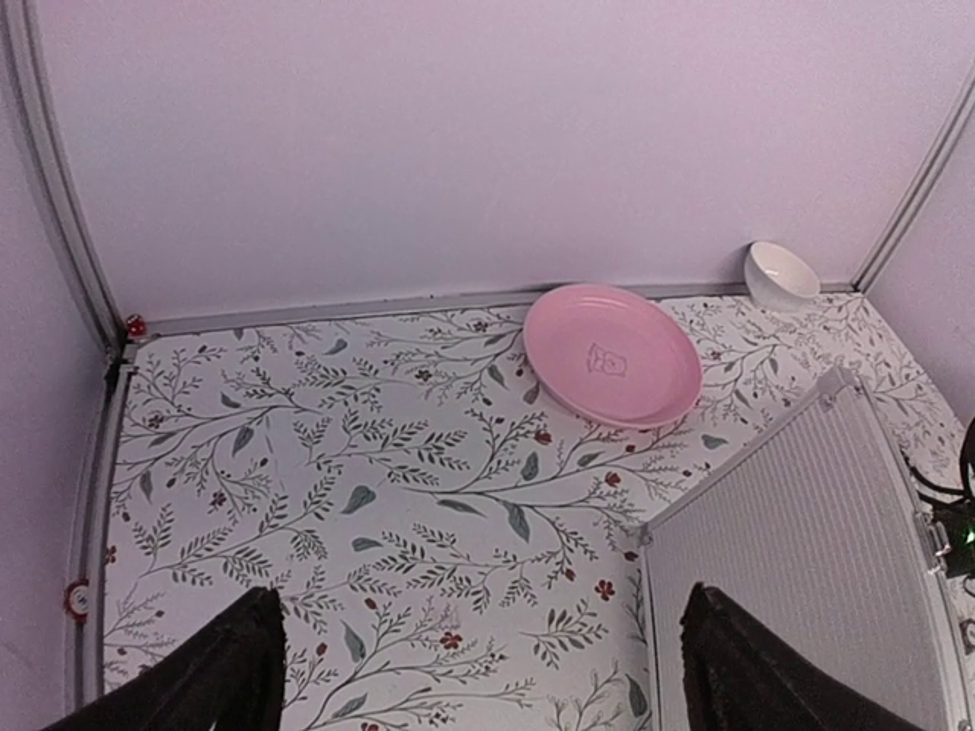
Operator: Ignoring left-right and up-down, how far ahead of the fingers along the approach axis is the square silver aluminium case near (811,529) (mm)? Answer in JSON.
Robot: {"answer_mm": 99}
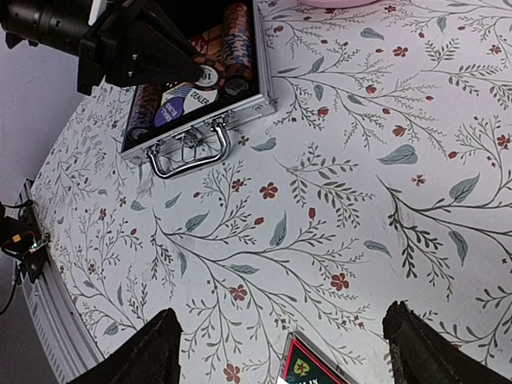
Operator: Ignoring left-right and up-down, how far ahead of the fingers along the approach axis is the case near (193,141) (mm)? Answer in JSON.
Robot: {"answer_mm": 247}
